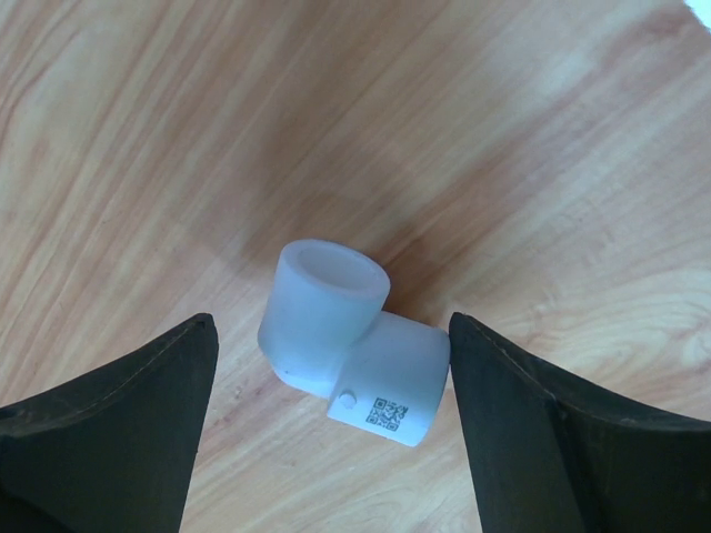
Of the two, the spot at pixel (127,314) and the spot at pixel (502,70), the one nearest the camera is the spot at pixel (502,70).
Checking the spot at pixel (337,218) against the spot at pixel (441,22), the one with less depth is the spot at pixel (441,22).
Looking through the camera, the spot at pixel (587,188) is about 140 mm away.
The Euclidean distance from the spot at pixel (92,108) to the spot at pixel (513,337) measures 155 mm.
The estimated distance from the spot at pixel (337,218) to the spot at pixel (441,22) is 62 mm.
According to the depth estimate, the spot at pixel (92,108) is 144 mm from the camera.
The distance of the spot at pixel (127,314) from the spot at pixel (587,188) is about 164 mm.
